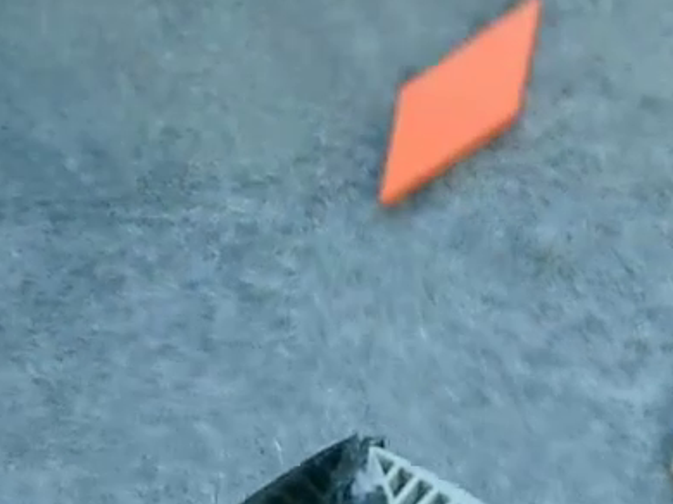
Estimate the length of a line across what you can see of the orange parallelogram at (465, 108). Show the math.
Physical size: about 2.7 cm
Opposite edges: (436, 66), (487, 140)
Apparent size = sqrt((487 - 436)^2 + (140 - 66)^2) = 90 px
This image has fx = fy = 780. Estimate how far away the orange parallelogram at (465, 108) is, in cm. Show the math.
Distance from the camera = focal length * physical size / apparent size = 780 * 2.7 / 90 = 23.4 cm
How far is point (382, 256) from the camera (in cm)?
24.2
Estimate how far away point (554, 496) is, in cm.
23.4
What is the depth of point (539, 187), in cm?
23.7
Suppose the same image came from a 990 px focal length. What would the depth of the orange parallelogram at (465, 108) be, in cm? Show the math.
Distance from the camera = focal length * physical size / apparent size = 990 * 2.7 / 90 = 29.7 cm
